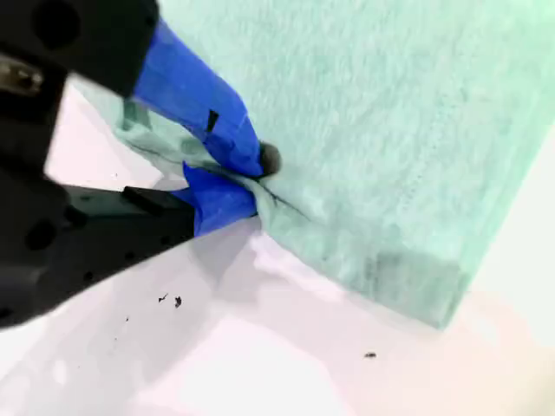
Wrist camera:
For this image, is the spot at pixel (x=35, y=372) less than 10 in away from the camera?
yes
How far is it from the spot at pixel (x=378, y=315) over to the spot at pixel (x=540, y=362) (inches)?
~1.5 in
Depth order question: does the spot at pixel (x=3, y=394) come after the spot at pixel (x=378, y=315) going away from the camera?
yes
